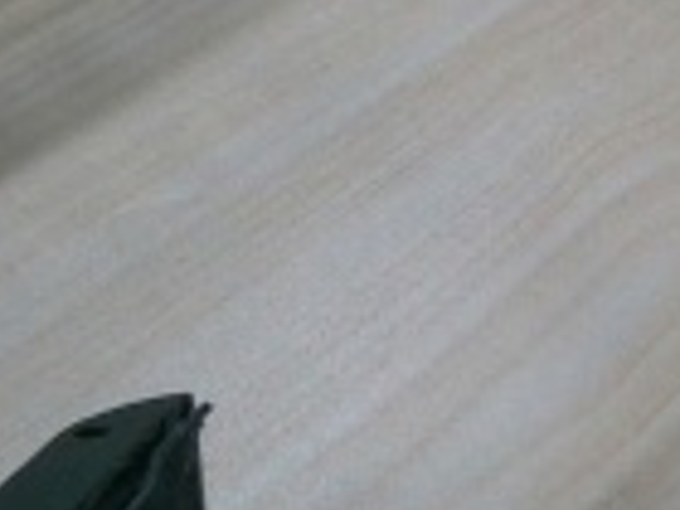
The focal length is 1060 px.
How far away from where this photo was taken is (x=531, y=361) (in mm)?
136

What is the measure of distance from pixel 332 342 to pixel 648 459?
0.04 m

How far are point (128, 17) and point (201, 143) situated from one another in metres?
0.03

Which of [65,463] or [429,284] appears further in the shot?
[429,284]

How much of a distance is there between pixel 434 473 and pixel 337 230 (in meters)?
0.04

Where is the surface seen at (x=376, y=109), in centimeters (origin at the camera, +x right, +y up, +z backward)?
(0.6, 2.1, -15.8)

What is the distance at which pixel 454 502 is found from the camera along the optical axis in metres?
0.12

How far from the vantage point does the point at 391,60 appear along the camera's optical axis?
0.538 feet

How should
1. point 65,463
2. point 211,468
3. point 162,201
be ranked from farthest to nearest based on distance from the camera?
point 162,201
point 211,468
point 65,463

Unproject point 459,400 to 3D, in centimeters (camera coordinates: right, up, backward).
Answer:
(1.5, -1.8, -13.2)

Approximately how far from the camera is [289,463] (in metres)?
0.13

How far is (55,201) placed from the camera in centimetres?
14.4

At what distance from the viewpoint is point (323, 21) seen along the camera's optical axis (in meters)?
0.17

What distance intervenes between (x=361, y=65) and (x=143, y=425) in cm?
8.8

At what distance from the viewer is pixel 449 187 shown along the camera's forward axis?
15.1 centimetres

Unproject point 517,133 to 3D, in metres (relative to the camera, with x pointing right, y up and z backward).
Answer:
(0.027, 0.018, -0.158)

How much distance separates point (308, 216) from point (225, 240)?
0.038 feet

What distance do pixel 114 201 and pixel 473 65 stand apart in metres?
0.06

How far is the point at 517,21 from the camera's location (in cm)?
17.2

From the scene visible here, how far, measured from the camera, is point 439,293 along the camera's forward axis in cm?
14.1

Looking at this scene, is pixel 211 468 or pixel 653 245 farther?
pixel 653 245

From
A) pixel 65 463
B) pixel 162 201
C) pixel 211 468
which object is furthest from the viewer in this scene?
pixel 162 201
